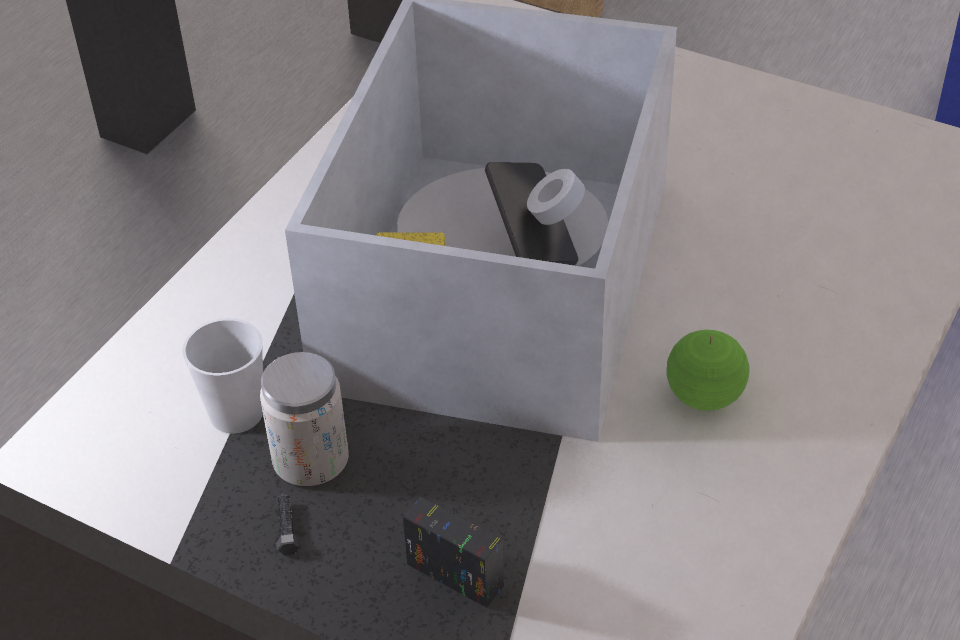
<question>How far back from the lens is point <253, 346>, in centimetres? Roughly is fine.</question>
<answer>153cm</answer>
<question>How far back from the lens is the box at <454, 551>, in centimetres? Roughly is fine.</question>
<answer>136cm</answer>
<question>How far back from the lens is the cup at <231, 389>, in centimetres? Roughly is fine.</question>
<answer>149cm</answer>
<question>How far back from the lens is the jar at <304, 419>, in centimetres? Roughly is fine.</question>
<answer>142cm</answer>
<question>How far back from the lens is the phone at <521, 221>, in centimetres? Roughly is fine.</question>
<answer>160cm</answer>
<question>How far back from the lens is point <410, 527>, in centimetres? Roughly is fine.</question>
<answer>138cm</answer>
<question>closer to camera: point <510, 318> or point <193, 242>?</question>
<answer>point <510, 318></answer>
